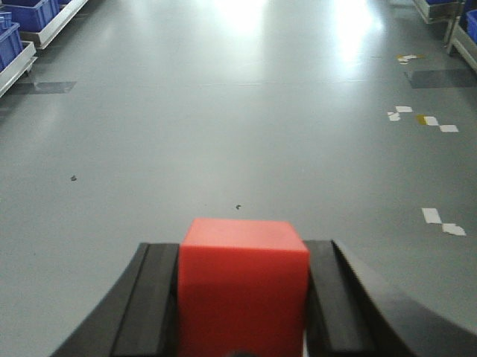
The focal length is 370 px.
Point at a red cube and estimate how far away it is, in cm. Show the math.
Location: (242, 288)
Endpoints: (178, 287), (307, 287)
Span in the image = 307 − 178 = 129 px
Physical span ≈ 3.4 cm
Distance = focal length × physical span ÷ span in the image = 370 × 3.4 ÷ 129 = 9.8 cm
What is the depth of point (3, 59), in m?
1.91
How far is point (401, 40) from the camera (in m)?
2.30
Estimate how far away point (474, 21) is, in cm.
182.3
